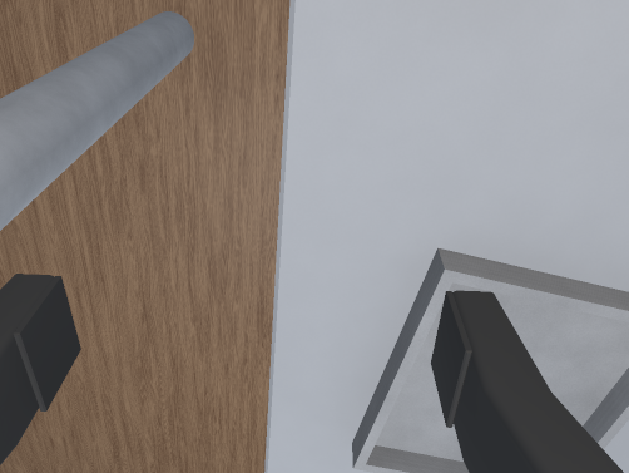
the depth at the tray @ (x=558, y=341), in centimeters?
Approximately 25.8 centimeters

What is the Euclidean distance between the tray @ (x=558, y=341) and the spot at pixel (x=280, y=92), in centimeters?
Approximately 93.6 centimeters

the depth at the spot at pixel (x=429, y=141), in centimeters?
Approximately 21.3 centimeters

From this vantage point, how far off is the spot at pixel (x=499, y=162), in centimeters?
Approximately 21.6 centimeters

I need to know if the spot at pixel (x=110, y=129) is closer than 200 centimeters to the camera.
Yes

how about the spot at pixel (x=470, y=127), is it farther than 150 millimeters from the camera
Yes

